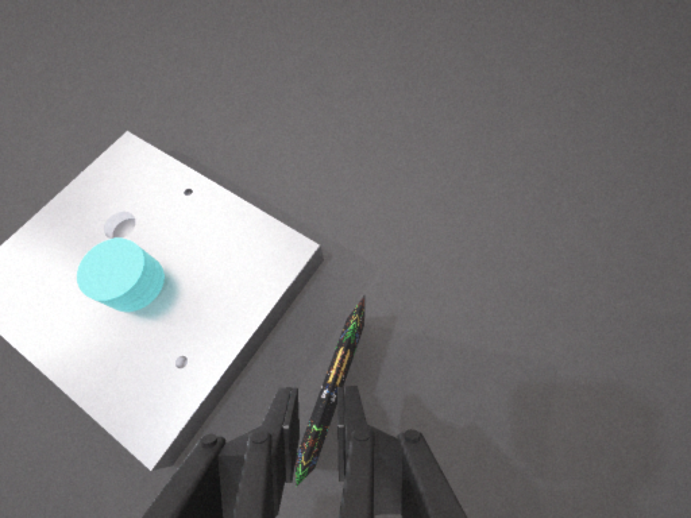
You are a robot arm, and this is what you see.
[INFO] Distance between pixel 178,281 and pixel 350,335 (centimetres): 13.2
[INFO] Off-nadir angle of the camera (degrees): 24
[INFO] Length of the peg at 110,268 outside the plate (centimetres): 2.6
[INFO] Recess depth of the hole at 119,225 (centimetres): 1.0
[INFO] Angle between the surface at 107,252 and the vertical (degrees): 90
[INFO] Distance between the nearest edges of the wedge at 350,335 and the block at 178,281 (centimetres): 3.9
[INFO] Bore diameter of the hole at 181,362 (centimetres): 0.8
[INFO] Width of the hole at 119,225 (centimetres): 2.3
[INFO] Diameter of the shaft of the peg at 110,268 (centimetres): 4.1
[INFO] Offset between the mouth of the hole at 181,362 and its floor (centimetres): 1.0
